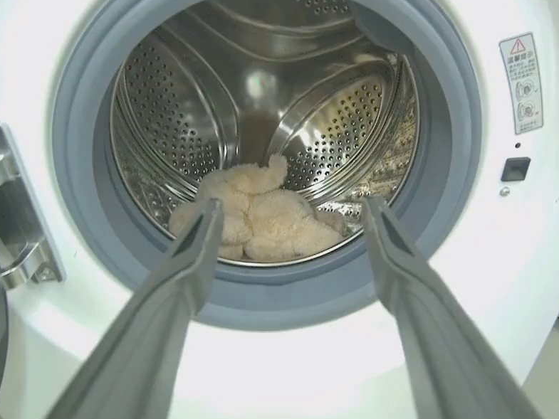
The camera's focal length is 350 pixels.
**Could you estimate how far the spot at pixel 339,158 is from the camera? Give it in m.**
About 0.714 m.

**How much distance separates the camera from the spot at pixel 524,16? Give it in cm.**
About 22.8 cm.

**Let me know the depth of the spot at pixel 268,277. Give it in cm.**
About 42.1 cm.

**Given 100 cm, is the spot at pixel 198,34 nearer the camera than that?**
Yes.

